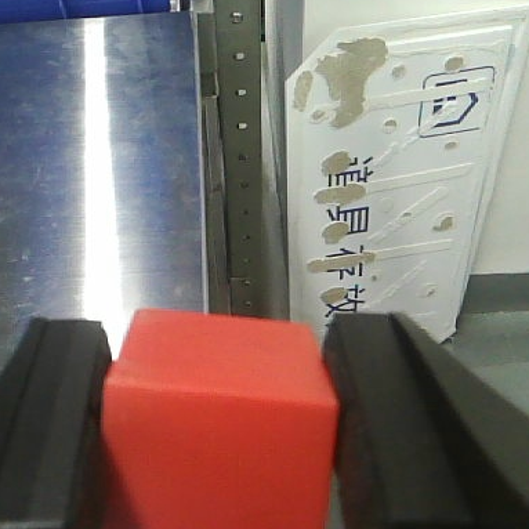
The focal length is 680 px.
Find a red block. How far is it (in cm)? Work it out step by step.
Position in the image: (221, 406)
Edge pixels: (102, 420), (336, 420)
Apparent size = 336 − 102 = 234 px
True size ≈ 3.2 cm
Distance from the camera = focal length × true size ÷ apparent size = 680 × 3.2 ÷ 234 = 9.3 cm
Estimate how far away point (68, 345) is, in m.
0.100
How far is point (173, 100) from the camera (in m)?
0.474
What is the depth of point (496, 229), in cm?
107.7
